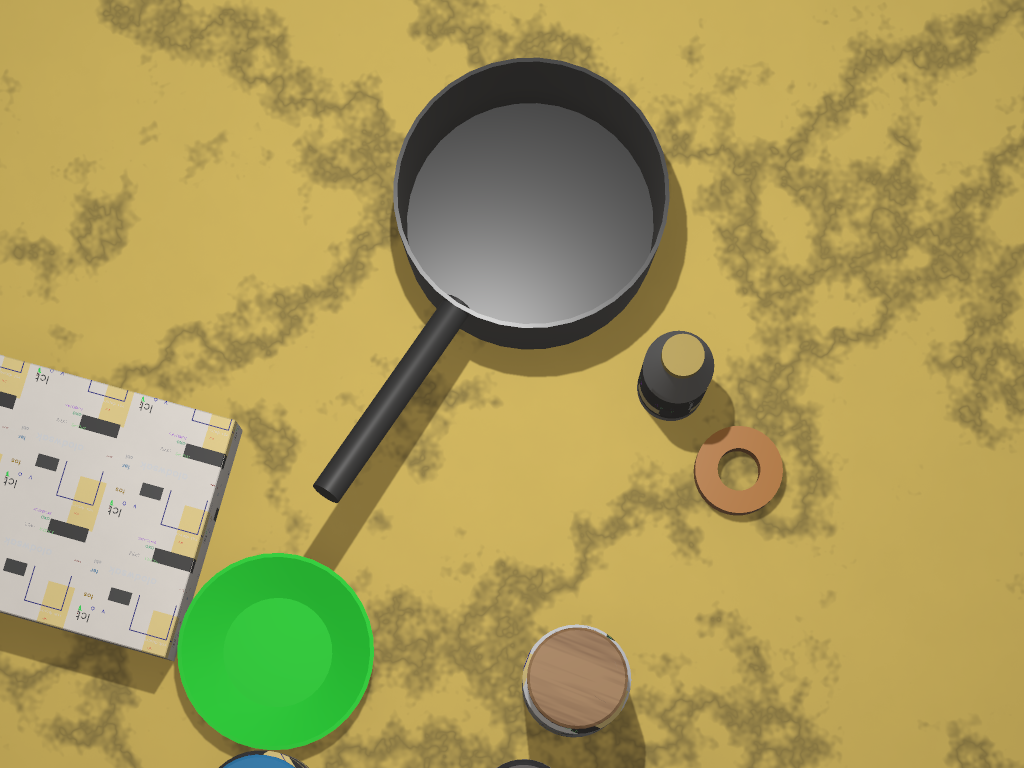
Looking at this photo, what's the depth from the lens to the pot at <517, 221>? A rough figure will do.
7 feet
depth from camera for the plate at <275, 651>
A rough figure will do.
7 feet
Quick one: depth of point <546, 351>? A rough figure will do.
7 feet
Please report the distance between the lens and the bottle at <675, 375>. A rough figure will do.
6 feet
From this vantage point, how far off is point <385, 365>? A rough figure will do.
7 feet
